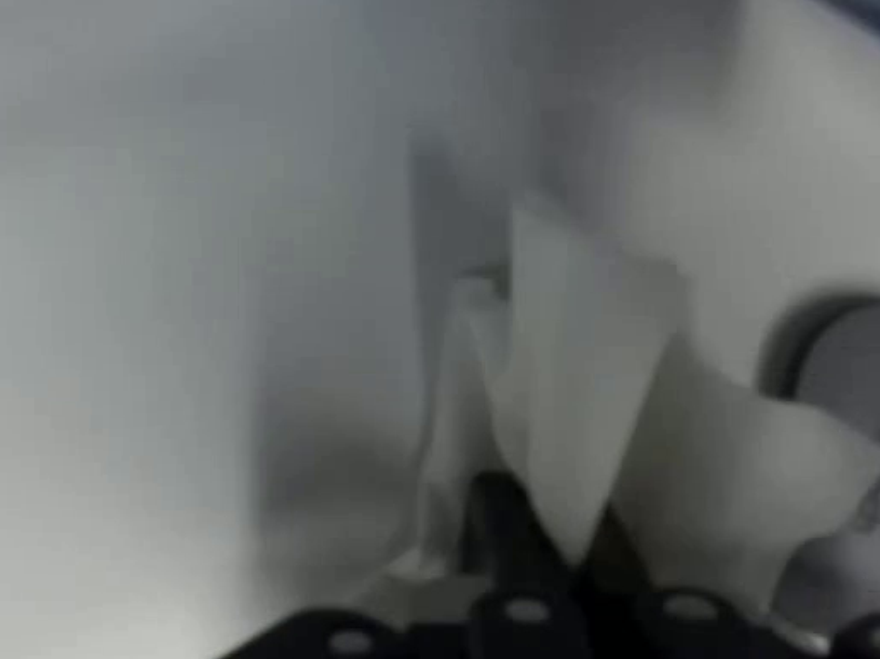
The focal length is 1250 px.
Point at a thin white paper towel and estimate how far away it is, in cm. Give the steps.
Position in the image: (578, 400)
Edge pixels: (436, 381), (878, 480)
Apparent size = √((878 − 436)² + (480 − 381)²) = 453 px
Real size ≈ 5.9 cm
Distance from the camera = focal length × real size ÷ apparent size = 1250 × 5.9 ÷ 453 = 16.3 cm
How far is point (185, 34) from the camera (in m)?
0.174
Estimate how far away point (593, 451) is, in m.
0.152
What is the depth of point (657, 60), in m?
0.170
